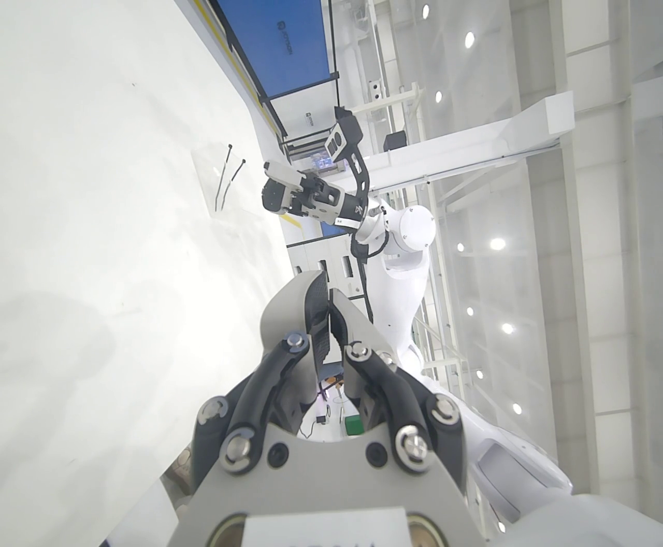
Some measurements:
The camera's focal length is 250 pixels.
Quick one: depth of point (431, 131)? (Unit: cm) Estimated at 415.3 centimetres.
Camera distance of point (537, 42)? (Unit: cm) Close to 240.9 centimetres.
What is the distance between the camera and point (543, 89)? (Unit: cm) Point (543, 89) sits about 251.3 centimetres away.
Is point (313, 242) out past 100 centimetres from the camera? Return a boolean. true
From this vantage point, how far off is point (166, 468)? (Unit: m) Depth: 0.189 metres.
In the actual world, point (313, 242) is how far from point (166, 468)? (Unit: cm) They're about 113.2 centimetres apart.
